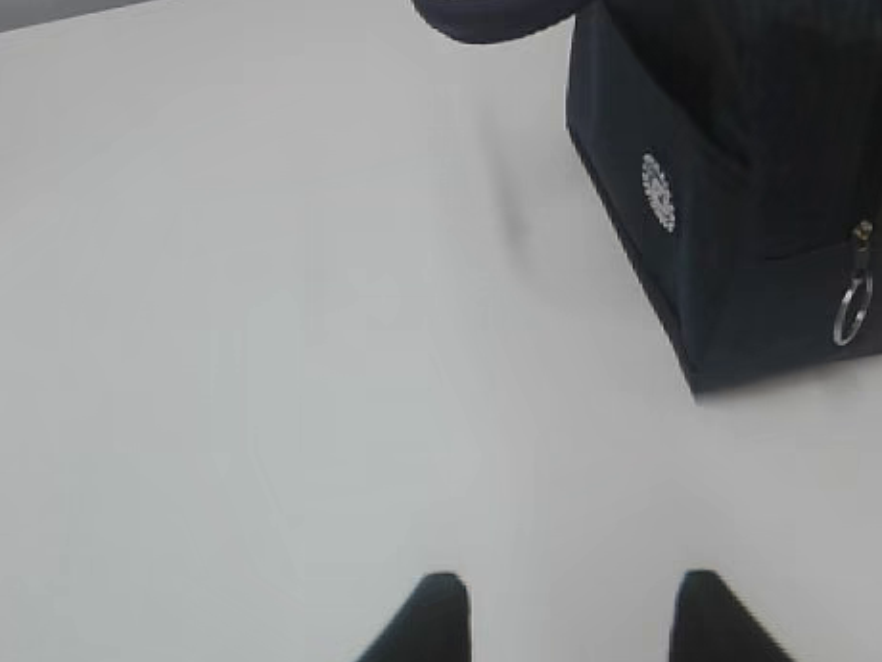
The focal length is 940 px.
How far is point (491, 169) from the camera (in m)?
0.533
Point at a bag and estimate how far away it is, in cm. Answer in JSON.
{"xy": [777, 119], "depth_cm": 31.4}
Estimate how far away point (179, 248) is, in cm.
52.1
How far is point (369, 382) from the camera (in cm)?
45.1
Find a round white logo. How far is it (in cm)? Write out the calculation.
Location: (658, 192)
Endpoints: (646, 154), (672, 231)
Size in the image = √((672 - 646)² + (231 - 154)²) = 81 px
Real size ≈ 3.4 cm
Depth = focal length · real size / size in the image = 940 · 3.4 / 81 = 39.5 cm
